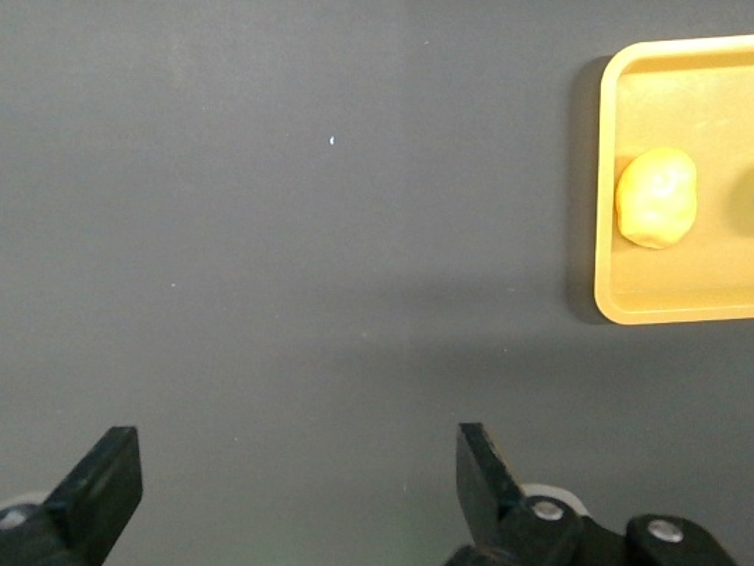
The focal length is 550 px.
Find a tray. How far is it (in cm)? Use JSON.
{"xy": [702, 97], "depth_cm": 51.1}
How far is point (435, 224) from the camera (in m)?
0.542
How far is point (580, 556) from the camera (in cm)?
9.8
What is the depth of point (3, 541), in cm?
9.8
